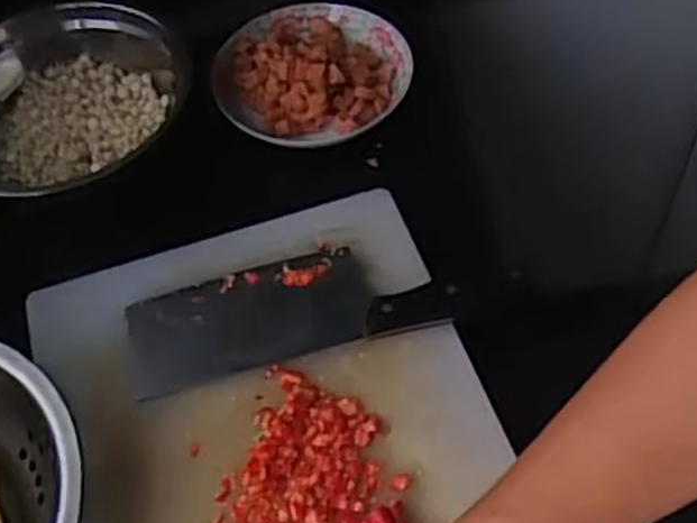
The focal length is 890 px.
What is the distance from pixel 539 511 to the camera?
1.100ft

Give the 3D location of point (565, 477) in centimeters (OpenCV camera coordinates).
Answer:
(8.2, 8.2, 33.9)

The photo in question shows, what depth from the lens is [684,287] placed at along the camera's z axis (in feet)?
1.231

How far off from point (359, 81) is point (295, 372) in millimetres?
285

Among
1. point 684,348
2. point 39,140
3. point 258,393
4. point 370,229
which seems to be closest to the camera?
point 684,348

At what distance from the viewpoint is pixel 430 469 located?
0.572 metres

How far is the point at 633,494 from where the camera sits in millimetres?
346

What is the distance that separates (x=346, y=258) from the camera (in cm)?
66.7

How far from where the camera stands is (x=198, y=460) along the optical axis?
23.11 inches

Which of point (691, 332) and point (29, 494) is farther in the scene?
point (29, 494)

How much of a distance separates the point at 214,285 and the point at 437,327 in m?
0.172

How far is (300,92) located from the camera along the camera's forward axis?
0.753 metres

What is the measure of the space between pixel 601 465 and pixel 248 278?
373mm

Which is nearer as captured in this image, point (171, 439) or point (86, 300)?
point (171, 439)

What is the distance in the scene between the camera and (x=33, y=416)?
0.586m

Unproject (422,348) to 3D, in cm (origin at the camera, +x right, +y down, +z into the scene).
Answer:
(5.2, 6.1, 62.3)

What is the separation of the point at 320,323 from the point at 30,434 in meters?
0.210

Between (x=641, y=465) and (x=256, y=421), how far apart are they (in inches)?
12.35

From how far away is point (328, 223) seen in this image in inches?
27.47

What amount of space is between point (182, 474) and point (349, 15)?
47.2 centimetres

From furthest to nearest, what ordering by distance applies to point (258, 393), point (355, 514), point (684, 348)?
point (258, 393)
point (355, 514)
point (684, 348)

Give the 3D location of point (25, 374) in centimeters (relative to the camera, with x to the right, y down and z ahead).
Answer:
(-21.1, 7.4, 57.7)

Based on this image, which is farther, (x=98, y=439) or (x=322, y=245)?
(x=322, y=245)
